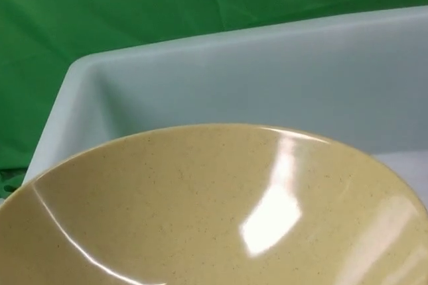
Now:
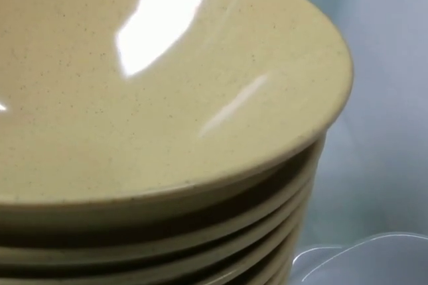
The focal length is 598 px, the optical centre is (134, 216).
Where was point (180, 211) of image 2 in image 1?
out of view
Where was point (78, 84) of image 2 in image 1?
[216, 247]
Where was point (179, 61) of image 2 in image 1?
[296, 221]
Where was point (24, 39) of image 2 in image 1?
[170, 218]
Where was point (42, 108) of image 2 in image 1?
[191, 270]
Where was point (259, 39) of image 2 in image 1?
[361, 206]
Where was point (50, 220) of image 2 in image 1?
out of view
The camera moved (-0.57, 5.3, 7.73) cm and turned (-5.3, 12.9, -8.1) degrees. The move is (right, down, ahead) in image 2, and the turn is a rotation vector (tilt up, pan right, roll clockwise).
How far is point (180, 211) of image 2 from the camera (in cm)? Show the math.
In image 1: out of view, so can't triangulate
Depth ≈ 15.6 cm
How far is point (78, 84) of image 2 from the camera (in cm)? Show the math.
In image 1: (216, 247)
Lens distortion: small
With the camera's turn undone = (216, 247) rotated by (5.3, -12.9, 8.1) degrees = (80, 193)
Shift in y = 193 - 84 = 109 px
Pixels from centre = 193 - 216 = -23 px
Depth = (focal length * move down - pixels from centre * move ahead) / shift = (598 * 5.3 - (-23) * 7.73) / 109 = (3169.4 - (-177.79)) / 109 = 3347.19 / 109 = 30.7 cm
